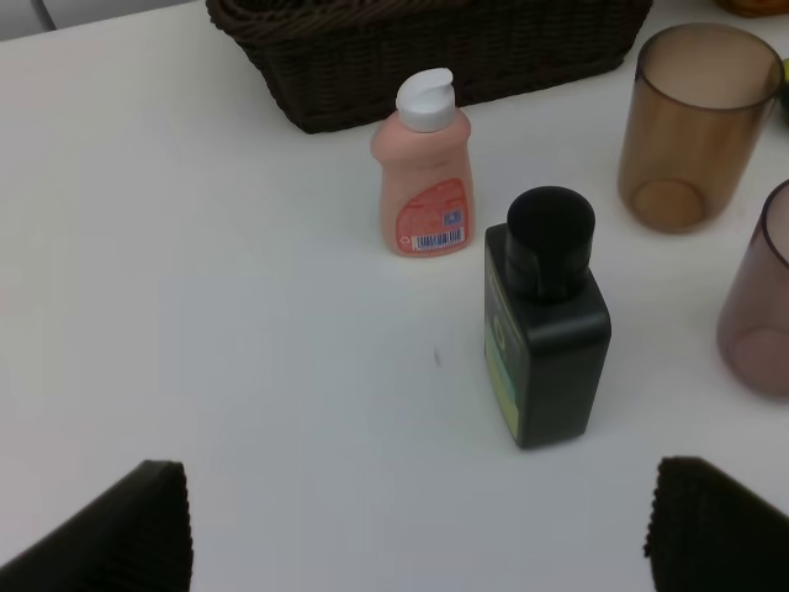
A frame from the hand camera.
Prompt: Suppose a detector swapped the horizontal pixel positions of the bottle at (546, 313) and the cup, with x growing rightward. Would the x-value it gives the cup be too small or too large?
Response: too small

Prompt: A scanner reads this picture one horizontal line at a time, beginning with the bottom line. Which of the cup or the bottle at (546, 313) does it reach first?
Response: the bottle

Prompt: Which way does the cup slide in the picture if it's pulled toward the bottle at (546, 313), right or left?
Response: left

